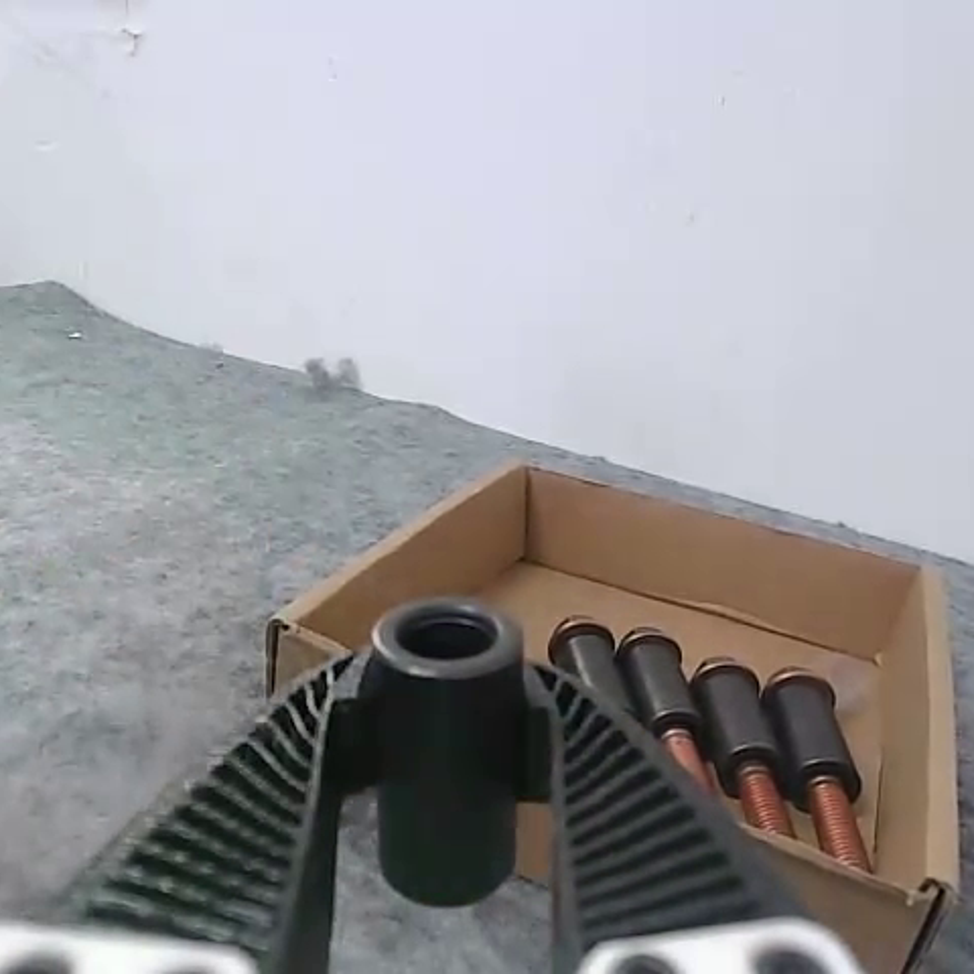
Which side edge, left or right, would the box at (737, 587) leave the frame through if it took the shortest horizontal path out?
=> right
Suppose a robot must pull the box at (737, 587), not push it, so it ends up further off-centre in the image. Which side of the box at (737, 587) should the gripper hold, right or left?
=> right
